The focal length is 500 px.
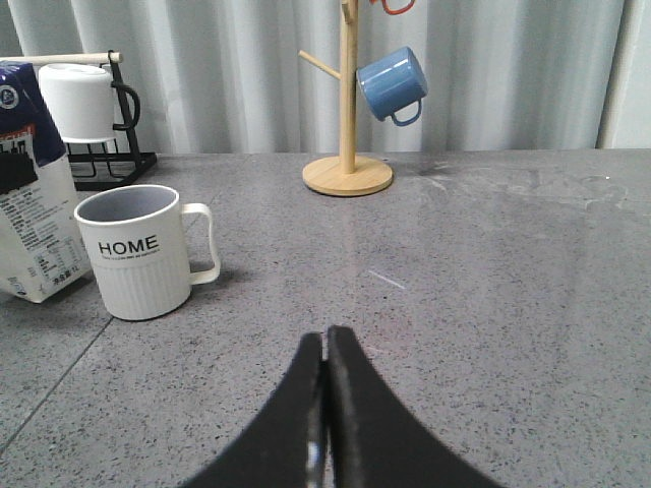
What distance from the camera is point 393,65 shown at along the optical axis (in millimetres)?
600

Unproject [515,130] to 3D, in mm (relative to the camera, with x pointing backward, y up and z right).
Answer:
(-804, 162, 308)

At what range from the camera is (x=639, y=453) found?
0.29 m

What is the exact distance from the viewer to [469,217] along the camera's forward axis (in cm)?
58.3

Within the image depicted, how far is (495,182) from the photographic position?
669 mm

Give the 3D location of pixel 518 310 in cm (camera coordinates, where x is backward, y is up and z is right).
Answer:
(-41.8, -6.5, 16.3)

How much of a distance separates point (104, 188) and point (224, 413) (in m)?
0.48

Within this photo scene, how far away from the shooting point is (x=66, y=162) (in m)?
0.44

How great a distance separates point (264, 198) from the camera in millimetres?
660

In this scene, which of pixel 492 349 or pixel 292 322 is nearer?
pixel 492 349

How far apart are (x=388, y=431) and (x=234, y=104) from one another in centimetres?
81.6

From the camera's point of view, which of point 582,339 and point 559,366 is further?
point 582,339

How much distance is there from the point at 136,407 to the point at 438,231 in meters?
0.35

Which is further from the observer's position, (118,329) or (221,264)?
(221,264)

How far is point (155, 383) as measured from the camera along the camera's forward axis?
364 millimetres

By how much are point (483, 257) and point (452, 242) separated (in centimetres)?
4.1

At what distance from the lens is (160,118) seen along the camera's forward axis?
0.85 metres
